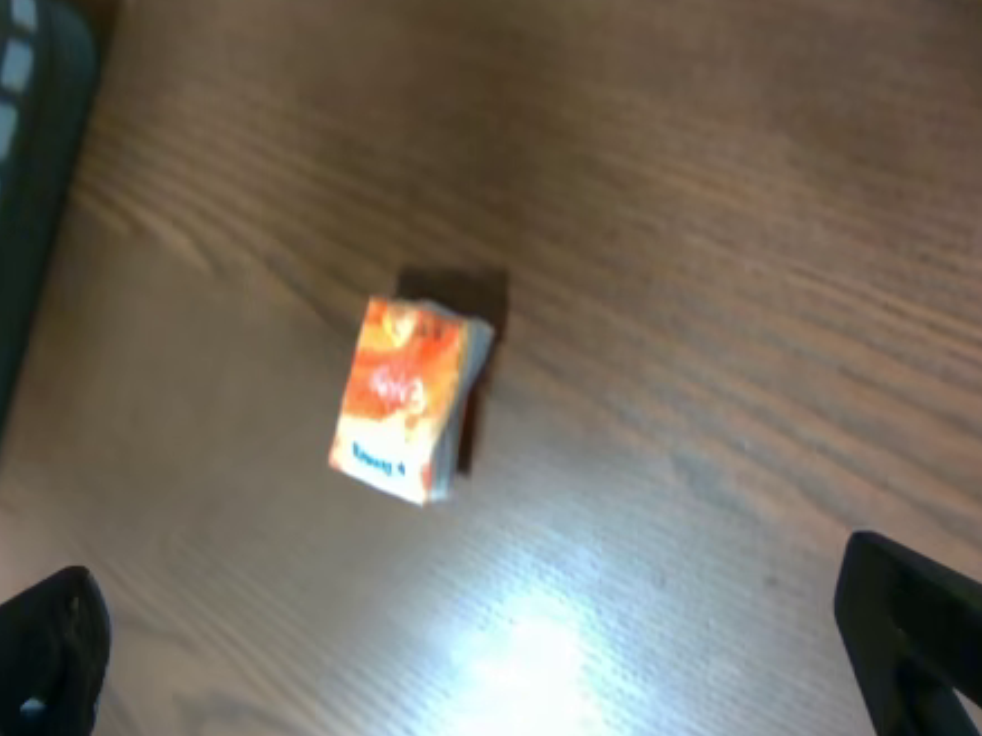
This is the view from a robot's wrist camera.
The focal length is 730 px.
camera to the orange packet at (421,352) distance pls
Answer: about 283 millimetres
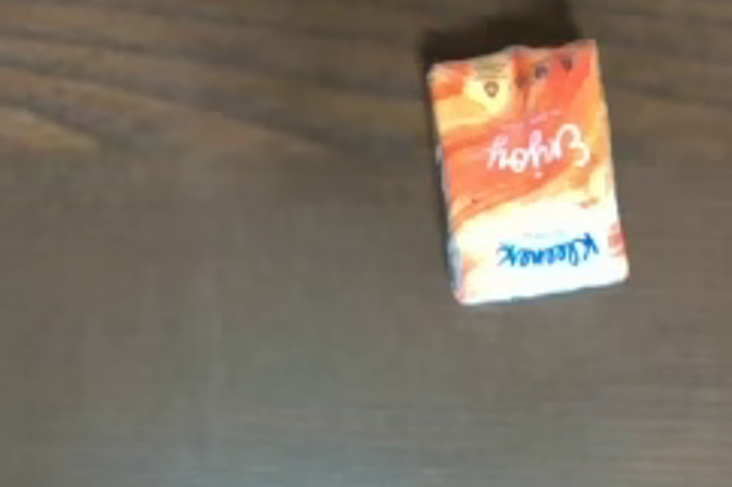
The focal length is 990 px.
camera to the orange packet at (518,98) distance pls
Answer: about 295 millimetres
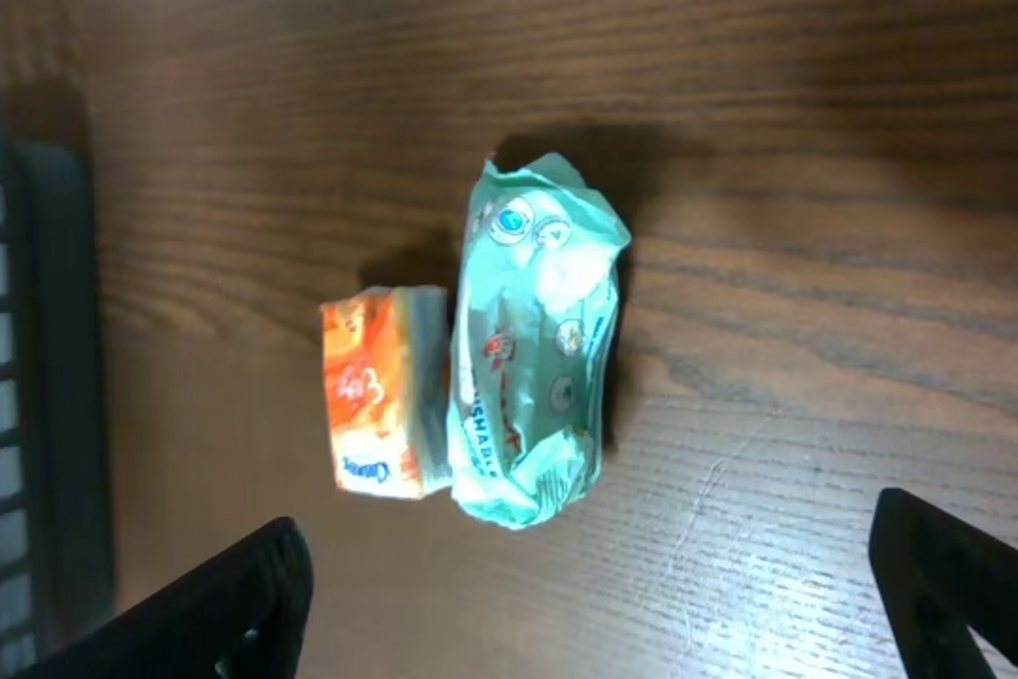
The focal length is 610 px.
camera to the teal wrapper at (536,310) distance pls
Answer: about 182 millimetres
